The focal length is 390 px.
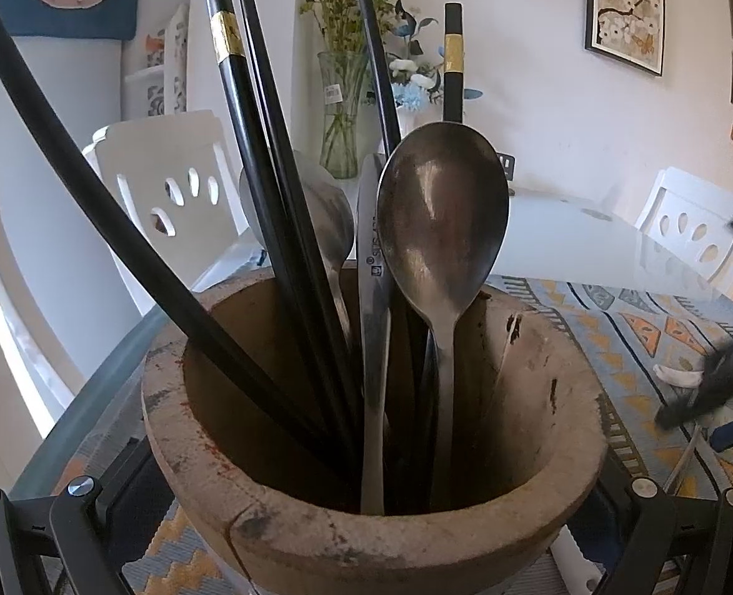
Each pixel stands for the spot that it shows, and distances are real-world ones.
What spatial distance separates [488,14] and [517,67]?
154mm

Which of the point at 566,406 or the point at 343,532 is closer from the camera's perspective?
the point at 343,532

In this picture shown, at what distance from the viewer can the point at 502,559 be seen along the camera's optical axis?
1.49 inches

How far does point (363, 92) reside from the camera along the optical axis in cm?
77.4

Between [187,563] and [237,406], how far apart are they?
107 millimetres

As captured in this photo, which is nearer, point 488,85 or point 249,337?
point 249,337

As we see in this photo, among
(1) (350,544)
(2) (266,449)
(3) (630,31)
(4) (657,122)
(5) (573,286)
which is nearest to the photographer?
(1) (350,544)

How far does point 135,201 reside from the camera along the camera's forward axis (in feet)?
1.325

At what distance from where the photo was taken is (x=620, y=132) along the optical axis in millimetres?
802

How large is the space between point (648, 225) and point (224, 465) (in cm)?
101.3

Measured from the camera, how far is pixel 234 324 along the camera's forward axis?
86mm

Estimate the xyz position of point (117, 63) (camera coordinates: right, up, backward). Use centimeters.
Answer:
(-67.7, 64.2, -73.7)

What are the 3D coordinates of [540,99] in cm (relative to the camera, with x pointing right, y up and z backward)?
(44.0, 49.5, -79.9)

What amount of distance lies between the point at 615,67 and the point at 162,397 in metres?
1.145

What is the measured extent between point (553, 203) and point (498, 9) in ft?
1.647

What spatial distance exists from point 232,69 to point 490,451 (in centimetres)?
12.4

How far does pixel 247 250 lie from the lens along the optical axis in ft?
1.432

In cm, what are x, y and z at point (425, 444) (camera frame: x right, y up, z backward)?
(1.6, -4.0, -9.8)

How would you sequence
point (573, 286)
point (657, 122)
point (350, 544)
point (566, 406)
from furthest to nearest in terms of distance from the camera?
point (657, 122) > point (573, 286) > point (566, 406) > point (350, 544)

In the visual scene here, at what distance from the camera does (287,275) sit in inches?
3.67

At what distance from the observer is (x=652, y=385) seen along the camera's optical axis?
0.780ft

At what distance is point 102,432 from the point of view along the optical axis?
178 mm

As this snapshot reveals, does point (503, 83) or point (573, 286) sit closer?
point (573, 286)
